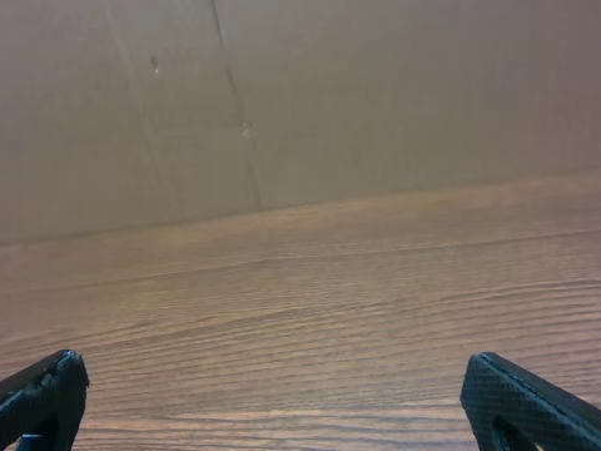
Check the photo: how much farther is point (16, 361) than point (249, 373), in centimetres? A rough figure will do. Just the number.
6
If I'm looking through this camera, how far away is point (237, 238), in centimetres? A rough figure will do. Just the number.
57
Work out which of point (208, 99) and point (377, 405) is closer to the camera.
point (377, 405)
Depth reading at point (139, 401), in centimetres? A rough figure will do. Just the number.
33
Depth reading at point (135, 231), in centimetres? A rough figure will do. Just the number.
65
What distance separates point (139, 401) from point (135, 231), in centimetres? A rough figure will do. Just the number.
37
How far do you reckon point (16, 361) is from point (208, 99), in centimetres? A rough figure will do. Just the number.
39
